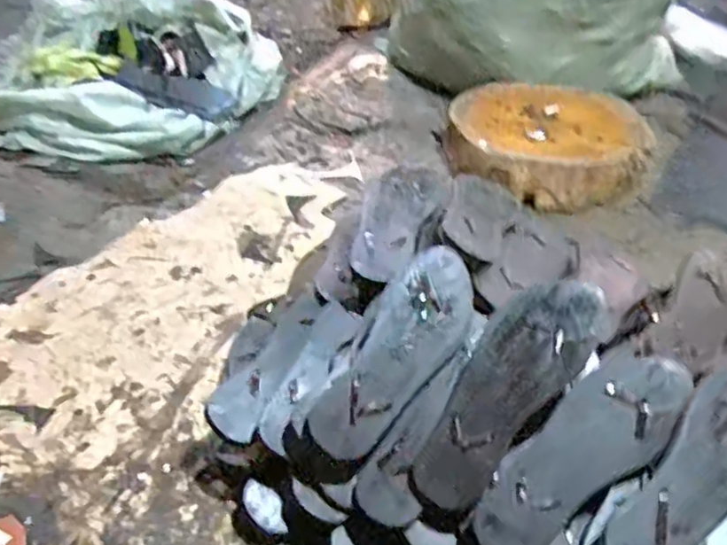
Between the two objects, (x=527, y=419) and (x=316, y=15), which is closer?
(x=527, y=419)

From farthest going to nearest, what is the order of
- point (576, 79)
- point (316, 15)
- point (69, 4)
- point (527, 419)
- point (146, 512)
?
point (316, 15)
point (69, 4)
point (576, 79)
point (146, 512)
point (527, 419)

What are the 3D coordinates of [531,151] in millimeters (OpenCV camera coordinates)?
(300, -207, 1226)

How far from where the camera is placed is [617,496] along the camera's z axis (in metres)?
0.581

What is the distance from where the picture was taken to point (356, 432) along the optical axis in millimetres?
644

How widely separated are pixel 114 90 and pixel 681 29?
1.281m

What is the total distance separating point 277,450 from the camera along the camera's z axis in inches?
26.34

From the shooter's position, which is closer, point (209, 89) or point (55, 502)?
point (55, 502)

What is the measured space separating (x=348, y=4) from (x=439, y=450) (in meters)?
1.480

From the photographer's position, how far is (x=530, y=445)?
608 mm

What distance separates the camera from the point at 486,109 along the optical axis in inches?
54.42

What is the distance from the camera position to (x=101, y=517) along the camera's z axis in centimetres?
69.2

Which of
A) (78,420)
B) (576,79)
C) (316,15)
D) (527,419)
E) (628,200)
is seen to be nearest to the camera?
(527,419)

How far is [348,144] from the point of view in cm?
137.7

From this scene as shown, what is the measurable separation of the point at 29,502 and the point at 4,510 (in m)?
0.026

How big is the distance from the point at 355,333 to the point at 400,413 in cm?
11.4

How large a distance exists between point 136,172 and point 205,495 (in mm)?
790

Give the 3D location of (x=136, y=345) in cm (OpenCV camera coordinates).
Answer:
(-30.6, 10.2, 90.4)

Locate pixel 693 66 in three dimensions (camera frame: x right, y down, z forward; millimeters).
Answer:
(772, -469, 1625)

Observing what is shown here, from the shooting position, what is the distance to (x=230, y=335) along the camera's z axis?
0.912m

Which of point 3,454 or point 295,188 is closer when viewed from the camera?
point 3,454

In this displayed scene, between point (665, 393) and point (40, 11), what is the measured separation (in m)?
1.568

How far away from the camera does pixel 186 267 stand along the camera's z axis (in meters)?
1.044
